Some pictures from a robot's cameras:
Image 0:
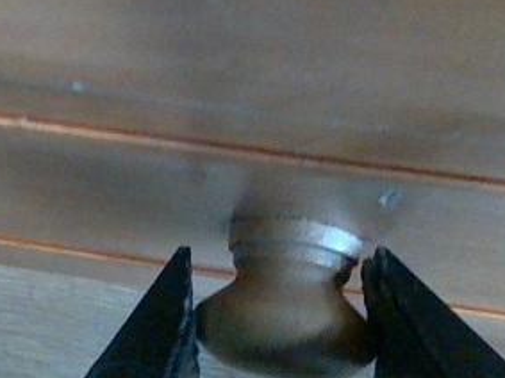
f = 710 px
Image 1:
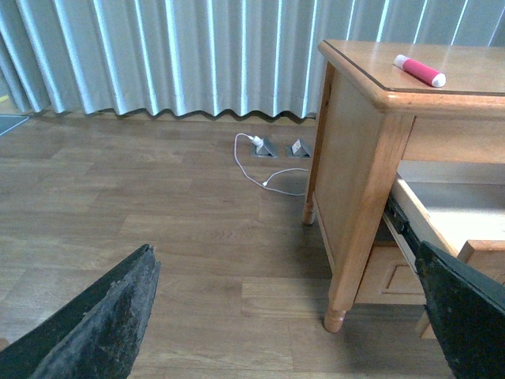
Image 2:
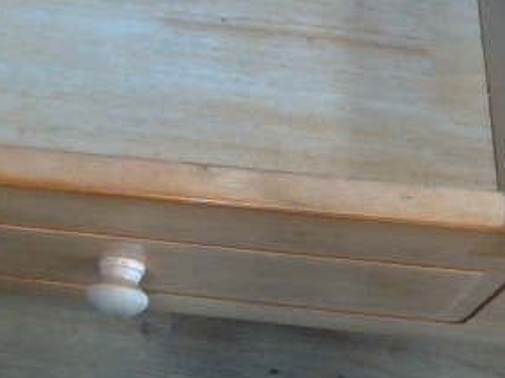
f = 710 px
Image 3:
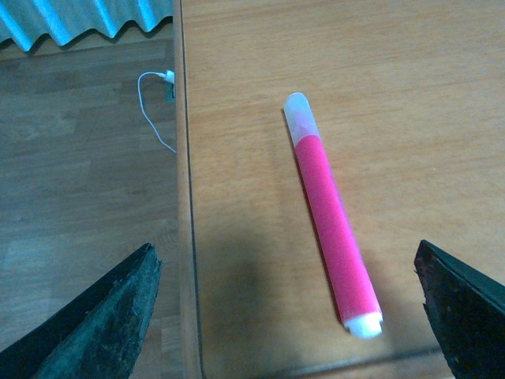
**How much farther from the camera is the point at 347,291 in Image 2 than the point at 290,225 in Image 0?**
18.9 cm

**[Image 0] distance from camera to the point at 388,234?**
9.3 cm

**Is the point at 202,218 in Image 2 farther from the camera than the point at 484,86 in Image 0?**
Yes

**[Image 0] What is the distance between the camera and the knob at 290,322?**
8.8 cm

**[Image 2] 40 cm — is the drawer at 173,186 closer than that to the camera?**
Yes

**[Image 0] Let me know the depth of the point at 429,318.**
8.2 cm

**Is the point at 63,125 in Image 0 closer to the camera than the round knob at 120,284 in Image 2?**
Yes

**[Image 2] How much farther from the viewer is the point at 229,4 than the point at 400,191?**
16.3 cm

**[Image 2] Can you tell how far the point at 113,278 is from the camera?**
26.8 cm

